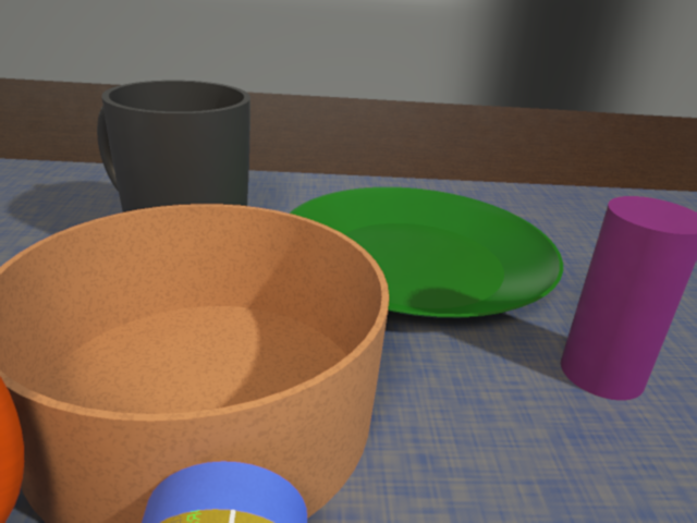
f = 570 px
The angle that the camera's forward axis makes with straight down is 62 deg.
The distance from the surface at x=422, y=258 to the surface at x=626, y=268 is 14.5 centimeters.
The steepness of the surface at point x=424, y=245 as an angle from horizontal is 0 deg.
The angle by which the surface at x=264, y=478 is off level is 28 deg.
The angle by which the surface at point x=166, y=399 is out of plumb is 90 deg.
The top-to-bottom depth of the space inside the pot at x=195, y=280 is 5.4 centimeters.
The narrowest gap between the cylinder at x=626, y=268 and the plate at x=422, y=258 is 2.3 centimeters.
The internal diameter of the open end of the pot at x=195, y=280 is 13.6 centimeters.
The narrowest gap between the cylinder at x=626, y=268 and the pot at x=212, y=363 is 9.5 centimeters.
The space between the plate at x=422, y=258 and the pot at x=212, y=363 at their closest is 1.4 centimeters.
